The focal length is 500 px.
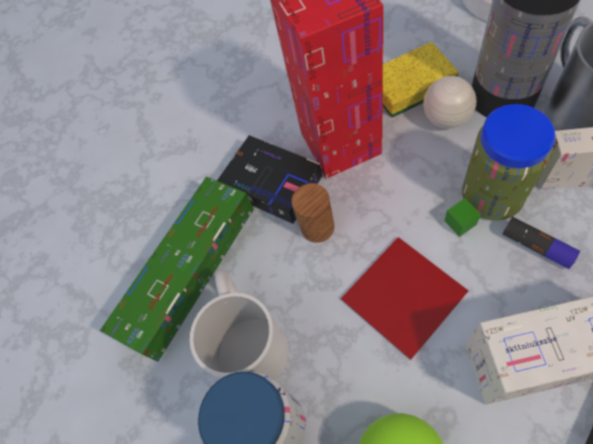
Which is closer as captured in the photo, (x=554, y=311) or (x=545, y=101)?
(x=554, y=311)

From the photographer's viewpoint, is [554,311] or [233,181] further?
[233,181]

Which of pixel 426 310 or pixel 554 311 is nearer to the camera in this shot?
pixel 554 311

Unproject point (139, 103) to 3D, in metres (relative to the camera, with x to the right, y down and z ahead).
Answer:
(-0.196, -0.150, 0.641)

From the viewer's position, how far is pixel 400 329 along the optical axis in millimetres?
461

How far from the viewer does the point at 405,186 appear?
0.53 m

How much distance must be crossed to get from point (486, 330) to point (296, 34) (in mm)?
273

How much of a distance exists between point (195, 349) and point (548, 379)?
0.900 feet

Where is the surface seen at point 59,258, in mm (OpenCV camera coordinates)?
(-254, 40, 556)

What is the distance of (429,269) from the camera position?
1.581ft

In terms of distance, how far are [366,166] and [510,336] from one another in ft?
0.82

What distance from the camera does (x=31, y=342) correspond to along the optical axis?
1.697 ft

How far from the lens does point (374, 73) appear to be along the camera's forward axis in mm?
436

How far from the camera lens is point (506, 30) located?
448 millimetres

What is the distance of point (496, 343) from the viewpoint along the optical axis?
0.37 metres

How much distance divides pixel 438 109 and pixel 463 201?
0.11 m

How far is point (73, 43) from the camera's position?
70.8 centimetres

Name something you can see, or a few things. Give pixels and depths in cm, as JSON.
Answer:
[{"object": "tile", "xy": [404, 297], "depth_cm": 47.4}, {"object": "cylinder", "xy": [313, 213], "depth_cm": 46.5}]
